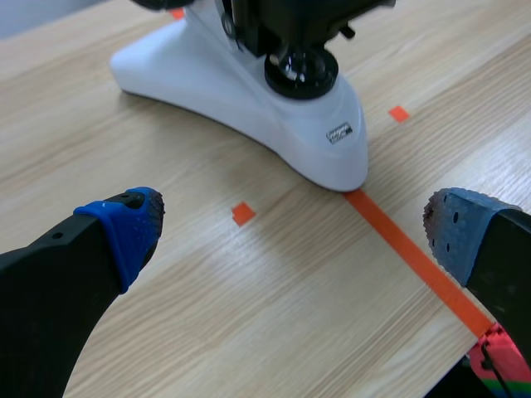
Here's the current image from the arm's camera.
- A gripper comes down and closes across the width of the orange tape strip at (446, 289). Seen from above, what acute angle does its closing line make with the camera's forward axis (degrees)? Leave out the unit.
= 54
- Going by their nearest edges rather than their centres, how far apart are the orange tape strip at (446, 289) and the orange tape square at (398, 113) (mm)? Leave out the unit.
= 107
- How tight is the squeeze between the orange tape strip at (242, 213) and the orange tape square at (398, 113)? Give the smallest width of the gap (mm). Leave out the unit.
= 198
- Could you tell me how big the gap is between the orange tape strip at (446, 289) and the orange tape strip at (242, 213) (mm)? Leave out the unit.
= 91
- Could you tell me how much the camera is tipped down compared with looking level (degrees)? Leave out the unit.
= 62
